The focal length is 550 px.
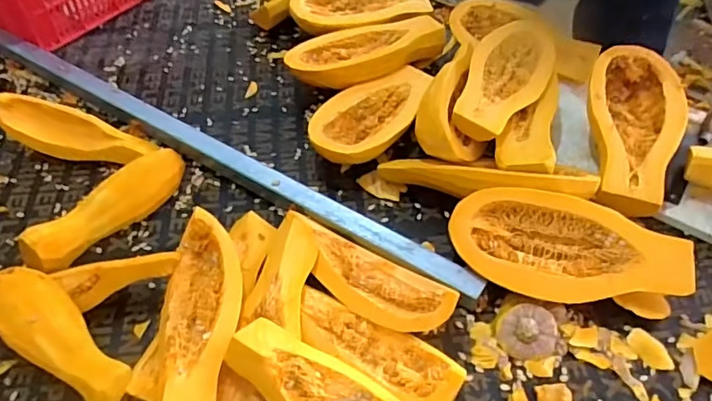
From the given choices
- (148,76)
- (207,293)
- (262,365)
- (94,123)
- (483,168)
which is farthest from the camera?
(148,76)

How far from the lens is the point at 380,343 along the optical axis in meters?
0.753

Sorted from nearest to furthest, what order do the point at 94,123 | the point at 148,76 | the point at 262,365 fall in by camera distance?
the point at 262,365, the point at 94,123, the point at 148,76

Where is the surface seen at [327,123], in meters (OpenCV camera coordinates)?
(-0.053, -0.141, 1.000)

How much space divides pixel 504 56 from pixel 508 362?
1.851 ft

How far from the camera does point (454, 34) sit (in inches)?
47.97

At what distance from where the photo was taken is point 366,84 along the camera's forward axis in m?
1.095

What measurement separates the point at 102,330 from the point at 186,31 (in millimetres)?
790

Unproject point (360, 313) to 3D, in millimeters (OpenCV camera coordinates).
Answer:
(7, 160, 773)

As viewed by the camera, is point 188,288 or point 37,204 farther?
point 37,204

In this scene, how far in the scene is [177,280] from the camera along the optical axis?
0.777 m

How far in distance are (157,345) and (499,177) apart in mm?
567

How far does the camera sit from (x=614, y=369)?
2.474 ft

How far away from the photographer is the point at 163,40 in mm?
1299

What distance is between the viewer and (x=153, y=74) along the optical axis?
1219 millimetres

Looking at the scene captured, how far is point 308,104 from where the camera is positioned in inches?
45.13

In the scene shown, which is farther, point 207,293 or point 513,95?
point 513,95

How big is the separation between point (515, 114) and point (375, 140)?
0.253 meters

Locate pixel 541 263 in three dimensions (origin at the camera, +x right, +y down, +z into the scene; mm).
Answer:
(274, 93, 802)

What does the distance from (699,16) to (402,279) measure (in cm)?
170.9

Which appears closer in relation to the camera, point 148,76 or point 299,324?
point 299,324

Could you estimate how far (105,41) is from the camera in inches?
50.64

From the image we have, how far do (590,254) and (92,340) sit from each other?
723 millimetres
